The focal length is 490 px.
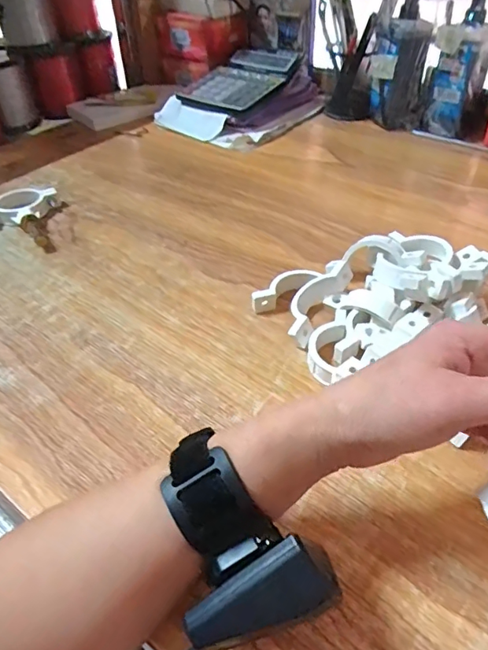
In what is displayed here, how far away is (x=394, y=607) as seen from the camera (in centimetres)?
26.1

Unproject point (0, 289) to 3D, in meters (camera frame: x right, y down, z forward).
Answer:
(-0.240, -0.035, 0.483)

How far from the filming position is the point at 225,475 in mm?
230

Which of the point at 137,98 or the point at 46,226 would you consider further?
the point at 137,98

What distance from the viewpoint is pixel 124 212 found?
59.7 cm

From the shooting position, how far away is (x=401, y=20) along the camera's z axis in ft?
2.179

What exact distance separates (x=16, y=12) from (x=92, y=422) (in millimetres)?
734

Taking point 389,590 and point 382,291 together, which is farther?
point 382,291

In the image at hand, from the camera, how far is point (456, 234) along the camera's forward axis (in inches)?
21.02

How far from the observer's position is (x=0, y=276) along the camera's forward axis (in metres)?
0.502

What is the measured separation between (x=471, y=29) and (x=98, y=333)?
0.613 m

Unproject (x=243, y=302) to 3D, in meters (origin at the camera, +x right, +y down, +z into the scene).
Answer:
(0.000, -0.021, 0.451)

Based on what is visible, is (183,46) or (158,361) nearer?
(158,361)

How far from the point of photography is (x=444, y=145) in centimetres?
71.8

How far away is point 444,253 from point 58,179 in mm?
503

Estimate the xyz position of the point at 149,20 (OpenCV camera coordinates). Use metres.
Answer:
(-0.170, -0.545, 0.877)

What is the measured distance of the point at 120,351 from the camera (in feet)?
1.345

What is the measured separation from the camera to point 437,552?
0.922 feet

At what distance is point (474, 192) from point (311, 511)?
1.594ft

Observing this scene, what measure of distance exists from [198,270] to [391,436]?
0.319 metres

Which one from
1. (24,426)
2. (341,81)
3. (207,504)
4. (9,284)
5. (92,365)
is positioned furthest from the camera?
(341,81)

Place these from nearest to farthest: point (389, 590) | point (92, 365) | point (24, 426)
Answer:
point (389, 590) → point (24, 426) → point (92, 365)

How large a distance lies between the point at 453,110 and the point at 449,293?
409mm
